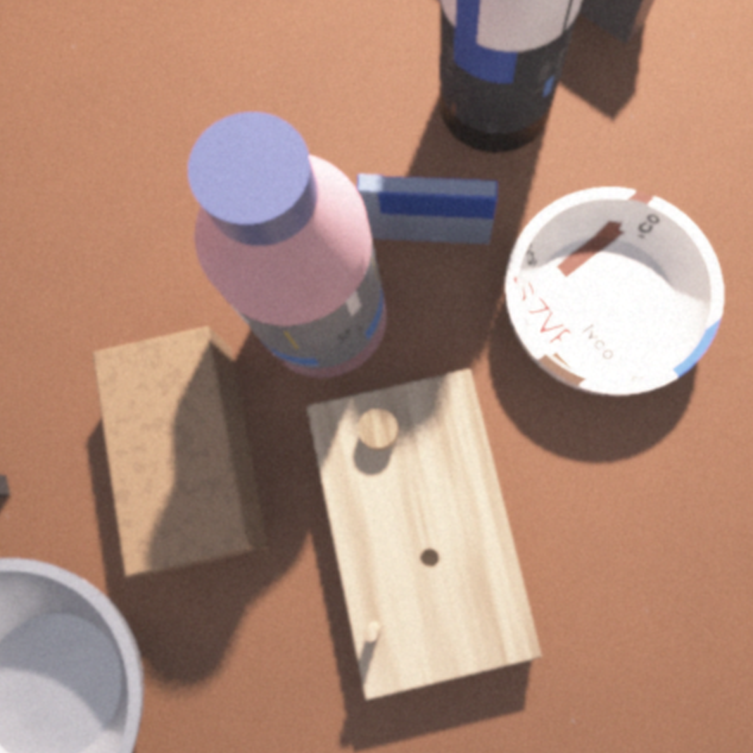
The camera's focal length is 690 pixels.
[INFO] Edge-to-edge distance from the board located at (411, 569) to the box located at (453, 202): 2.3 inches
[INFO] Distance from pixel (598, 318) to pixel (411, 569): 4.8 inches
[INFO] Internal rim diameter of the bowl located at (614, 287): 2.9 inches
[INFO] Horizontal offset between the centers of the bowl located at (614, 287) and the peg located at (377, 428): 4.1 inches
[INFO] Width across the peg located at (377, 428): 0.6 inches
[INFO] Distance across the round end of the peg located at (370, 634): 0.2 inches
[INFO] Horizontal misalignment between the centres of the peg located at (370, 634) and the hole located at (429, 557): 1.2 inches
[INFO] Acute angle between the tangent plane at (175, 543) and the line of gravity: 90°
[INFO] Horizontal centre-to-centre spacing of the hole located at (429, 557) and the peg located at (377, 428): 1.9 inches
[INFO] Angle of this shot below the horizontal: 76°
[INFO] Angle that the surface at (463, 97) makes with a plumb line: 0°
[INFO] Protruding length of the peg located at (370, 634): 0.7 inches
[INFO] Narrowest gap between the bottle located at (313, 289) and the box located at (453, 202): 0.5 inches
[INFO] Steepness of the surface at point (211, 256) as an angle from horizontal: 61°
